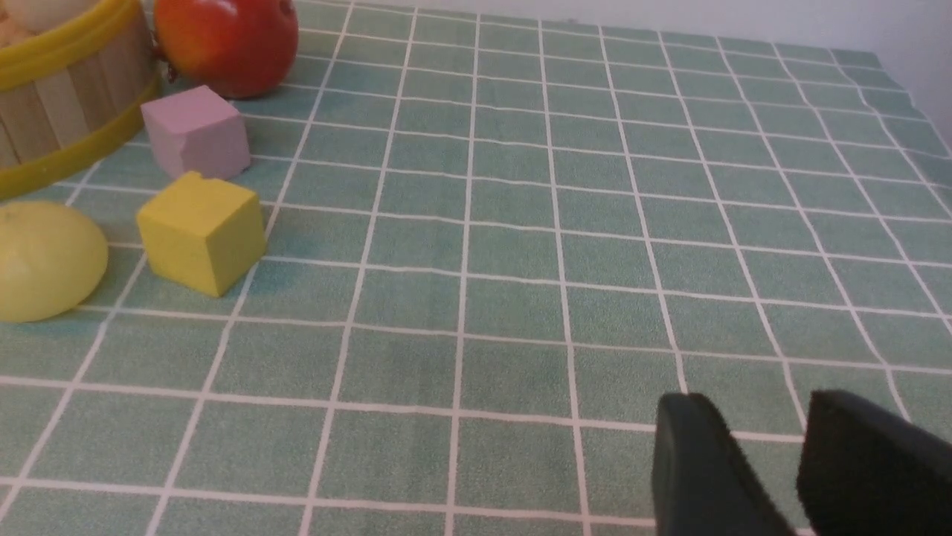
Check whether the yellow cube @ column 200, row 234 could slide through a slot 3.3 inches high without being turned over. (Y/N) Y
